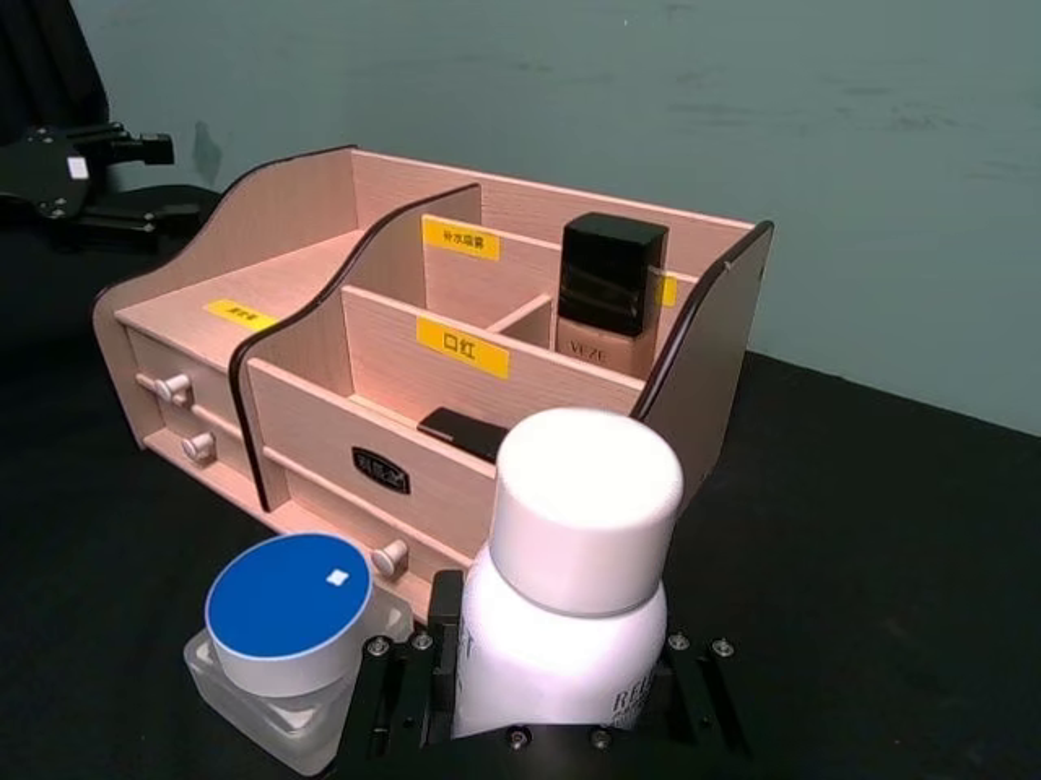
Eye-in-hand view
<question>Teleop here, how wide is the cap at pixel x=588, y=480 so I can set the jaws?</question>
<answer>about 3.1 centimeters</answer>
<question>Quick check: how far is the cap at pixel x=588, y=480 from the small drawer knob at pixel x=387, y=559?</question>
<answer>about 17.4 centimeters</answer>
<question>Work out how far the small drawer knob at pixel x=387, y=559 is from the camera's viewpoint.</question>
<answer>about 26.4 centimeters</answer>
